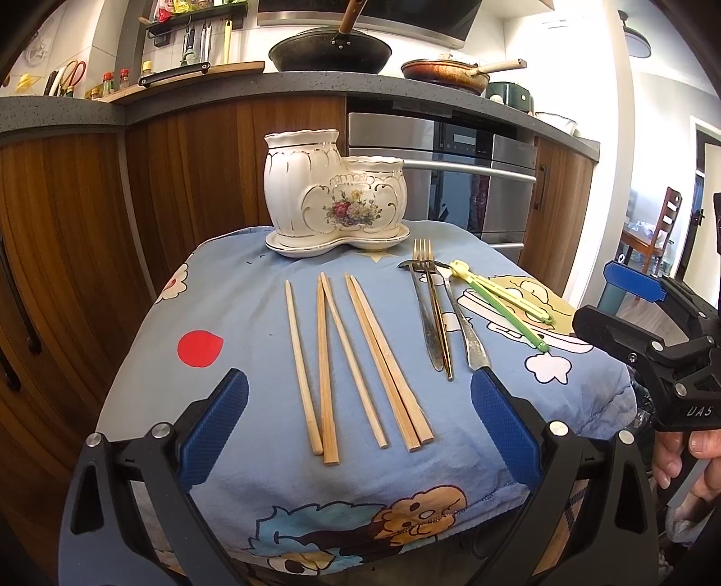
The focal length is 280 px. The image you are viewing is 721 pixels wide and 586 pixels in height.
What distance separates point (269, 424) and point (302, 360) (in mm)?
54

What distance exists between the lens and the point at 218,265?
11.64 inches

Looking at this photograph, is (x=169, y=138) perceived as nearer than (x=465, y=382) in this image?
No

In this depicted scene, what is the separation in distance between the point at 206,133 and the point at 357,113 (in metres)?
0.302

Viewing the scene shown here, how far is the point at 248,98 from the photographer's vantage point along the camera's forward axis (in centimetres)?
39.2

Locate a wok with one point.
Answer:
[331,54]

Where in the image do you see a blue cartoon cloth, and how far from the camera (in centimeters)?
[235,316], 21.9 centimeters

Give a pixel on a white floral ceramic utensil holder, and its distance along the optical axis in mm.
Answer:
(336,205), 297 mm

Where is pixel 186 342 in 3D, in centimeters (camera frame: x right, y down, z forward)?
(-13.2, 3.6, 18.3)

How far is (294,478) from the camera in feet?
0.369

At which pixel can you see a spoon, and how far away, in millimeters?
[430,339], 203 millimeters

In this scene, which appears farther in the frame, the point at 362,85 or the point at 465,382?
the point at 362,85

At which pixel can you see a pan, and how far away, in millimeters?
[444, 75], 641 millimeters

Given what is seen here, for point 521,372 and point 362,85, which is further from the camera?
point 362,85

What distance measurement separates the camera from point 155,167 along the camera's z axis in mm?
397

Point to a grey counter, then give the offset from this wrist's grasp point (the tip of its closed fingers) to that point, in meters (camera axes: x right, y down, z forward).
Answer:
[180,90], offset (-0.320, -0.407, 0.190)

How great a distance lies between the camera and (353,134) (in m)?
0.496

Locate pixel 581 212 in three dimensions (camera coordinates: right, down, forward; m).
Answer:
(0.927, -0.347, 0.830)

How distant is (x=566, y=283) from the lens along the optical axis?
101.8 cm

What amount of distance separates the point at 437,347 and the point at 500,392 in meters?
0.108

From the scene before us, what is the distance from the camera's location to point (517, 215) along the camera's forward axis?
0.728 m

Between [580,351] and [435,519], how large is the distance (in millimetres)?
183

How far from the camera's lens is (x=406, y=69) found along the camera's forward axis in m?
0.717
